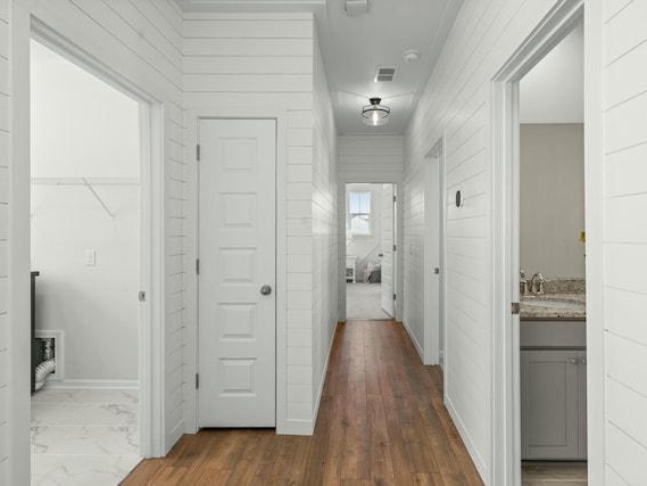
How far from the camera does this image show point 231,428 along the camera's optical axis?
2811 mm

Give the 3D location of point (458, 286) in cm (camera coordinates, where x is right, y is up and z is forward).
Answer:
(90, -29, 281)

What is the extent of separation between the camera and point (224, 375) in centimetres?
281

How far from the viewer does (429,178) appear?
426cm

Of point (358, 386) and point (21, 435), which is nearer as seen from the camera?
point (21, 435)

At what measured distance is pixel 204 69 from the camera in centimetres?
279

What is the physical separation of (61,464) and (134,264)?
1508 mm

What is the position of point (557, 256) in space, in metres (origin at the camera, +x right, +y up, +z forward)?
(1.71, -0.10, 3.04)

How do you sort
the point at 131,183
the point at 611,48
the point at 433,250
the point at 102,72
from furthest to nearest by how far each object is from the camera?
the point at 433,250 > the point at 131,183 > the point at 102,72 > the point at 611,48

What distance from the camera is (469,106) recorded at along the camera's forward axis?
99.3 inches

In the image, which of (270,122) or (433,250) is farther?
(433,250)

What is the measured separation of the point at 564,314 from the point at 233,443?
6.75ft

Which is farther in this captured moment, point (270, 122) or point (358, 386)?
point (358, 386)

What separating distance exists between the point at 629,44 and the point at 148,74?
2.21m

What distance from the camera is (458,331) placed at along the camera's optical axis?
282 cm

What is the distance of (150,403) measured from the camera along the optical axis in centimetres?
249

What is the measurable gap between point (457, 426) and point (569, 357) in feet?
3.10

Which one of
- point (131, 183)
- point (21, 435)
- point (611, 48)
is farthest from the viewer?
point (131, 183)

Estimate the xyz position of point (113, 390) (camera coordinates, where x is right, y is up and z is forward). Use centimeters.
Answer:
(-170, -119, 349)

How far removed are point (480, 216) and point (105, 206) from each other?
2.89m

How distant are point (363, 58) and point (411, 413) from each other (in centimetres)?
284

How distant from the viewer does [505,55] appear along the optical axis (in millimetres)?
1883

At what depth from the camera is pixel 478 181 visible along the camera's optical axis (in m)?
2.32
